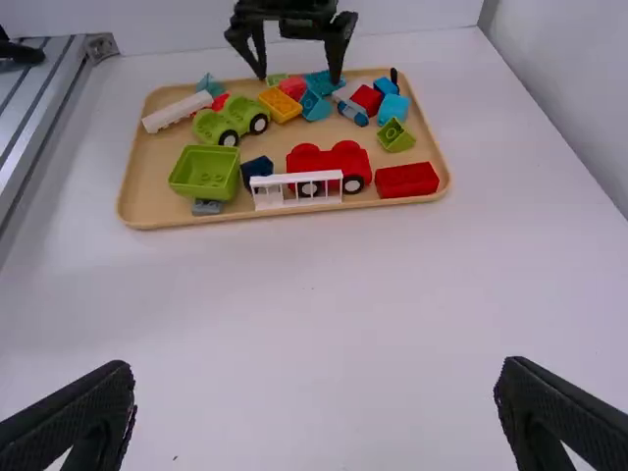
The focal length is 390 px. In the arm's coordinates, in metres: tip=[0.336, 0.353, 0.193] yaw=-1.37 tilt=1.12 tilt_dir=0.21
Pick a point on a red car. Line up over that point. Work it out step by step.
Red car: at (329, 164)
Where the gripper would land: below the picture
Gap right in the picture ≈ 0.010 m
Gap up in the picture ≈ 0.302 m
Picture right, in the arm's axes = (cos(yaw), sin(yaw)) = (cos(-1.37), sin(-1.37)) = (0.199, -0.980)
Picture up, in the arm's axes = (-sin(yaw), cos(yaw)) = (0.980, 0.199)
Move = gap right · picture right + gap up · picture up = 0.010 · (0.199, -0.980) + 0.302 · (0.980, 0.199) = (0.298, 0.050) m
New position = tip + move = (0.336, 0.353) + (0.298, 0.050) = (0.634, 0.403) m
Distance to move = √(0.298² + 0.050²) = 0.302 m
Lined up already (within 0.02 m)? 0.302 ≥ 0.02, so no
